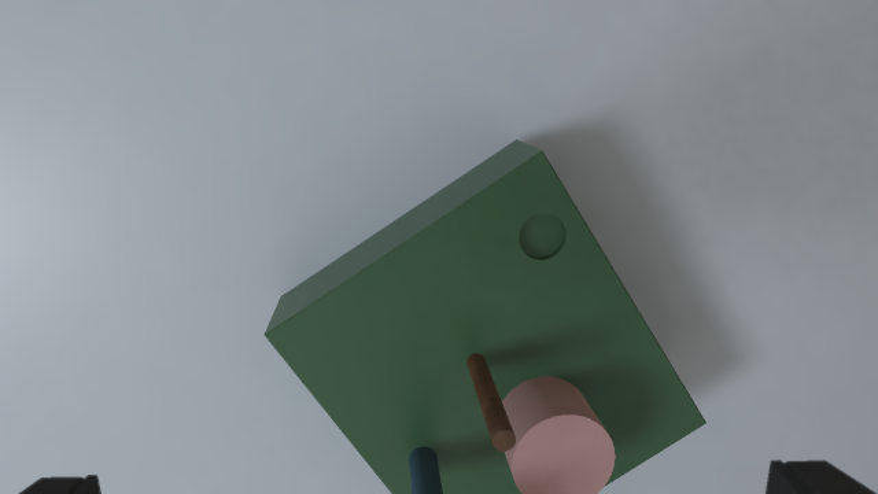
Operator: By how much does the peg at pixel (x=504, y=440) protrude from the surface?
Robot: ~5.0 centimeters
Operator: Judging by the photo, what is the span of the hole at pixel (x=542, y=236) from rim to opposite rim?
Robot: ~1.6 centimeters
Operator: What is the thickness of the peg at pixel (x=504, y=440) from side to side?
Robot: ~0.6 centimeters
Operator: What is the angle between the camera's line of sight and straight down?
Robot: ~15°
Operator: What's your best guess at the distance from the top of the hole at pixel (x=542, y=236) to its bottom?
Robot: ~0.3 centimeters
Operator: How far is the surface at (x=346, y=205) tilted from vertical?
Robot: ~90°
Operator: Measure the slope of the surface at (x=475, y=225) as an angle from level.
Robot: ~0°
